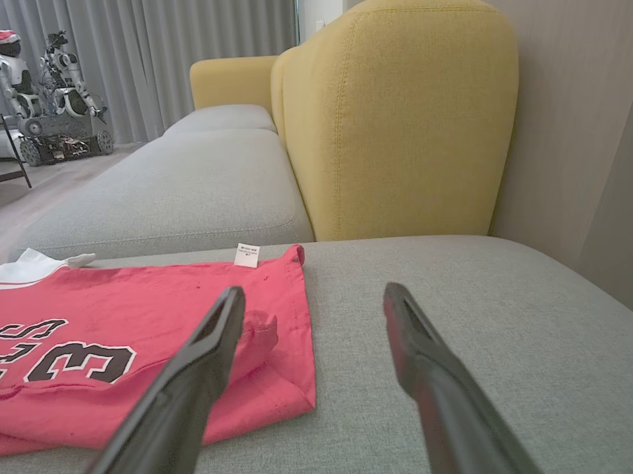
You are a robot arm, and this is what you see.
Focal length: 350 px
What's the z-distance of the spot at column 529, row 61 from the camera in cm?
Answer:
Around 55.1 cm
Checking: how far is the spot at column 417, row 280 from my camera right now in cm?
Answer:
Around 36.7 cm
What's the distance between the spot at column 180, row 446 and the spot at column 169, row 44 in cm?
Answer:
Around 392.7 cm
